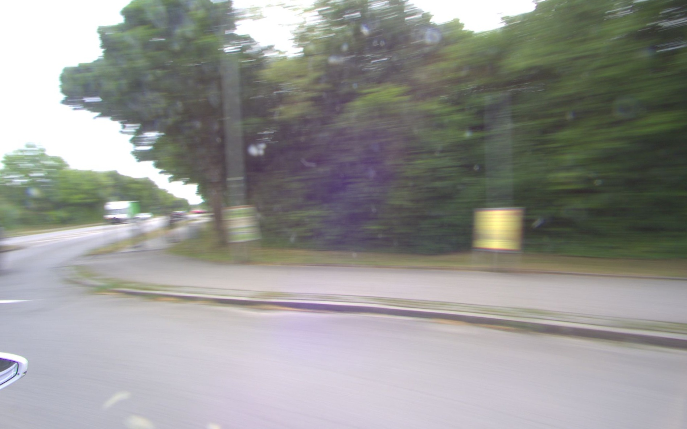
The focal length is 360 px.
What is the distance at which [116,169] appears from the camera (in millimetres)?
78184

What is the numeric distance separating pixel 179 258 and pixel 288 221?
3670 mm

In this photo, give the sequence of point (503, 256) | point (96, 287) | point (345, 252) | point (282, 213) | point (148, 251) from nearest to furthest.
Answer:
point (503, 256)
point (96, 287)
point (345, 252)
point (282, 213)
point (148, 251)

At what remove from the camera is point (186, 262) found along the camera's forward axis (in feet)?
34.2

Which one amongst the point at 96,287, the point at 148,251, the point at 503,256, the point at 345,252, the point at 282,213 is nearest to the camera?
the point at 503,256

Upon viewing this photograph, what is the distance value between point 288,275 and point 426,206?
3.76 m

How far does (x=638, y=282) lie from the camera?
5.91 m

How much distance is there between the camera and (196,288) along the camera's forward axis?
6976 mm

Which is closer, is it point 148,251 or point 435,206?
point 435,206

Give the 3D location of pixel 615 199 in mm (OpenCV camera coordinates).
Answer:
(5628, -298, 7376)

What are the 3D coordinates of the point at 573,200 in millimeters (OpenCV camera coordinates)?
(5006, -290, 7776)

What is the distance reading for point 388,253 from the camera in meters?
9.61

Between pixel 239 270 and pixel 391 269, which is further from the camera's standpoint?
pixel 239 270

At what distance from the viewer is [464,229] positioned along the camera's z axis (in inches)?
342

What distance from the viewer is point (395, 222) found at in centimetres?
949

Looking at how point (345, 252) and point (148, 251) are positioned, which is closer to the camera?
point (345, 252)

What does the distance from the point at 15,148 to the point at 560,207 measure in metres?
59.1

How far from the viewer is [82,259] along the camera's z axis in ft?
43.7

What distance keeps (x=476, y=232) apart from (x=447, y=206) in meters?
0.89

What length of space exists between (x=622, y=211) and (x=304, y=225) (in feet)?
26.8

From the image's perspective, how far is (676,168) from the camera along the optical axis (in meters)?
7.36

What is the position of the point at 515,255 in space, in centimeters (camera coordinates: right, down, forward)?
(397, 91, 823)

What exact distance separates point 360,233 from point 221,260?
4.05 metres
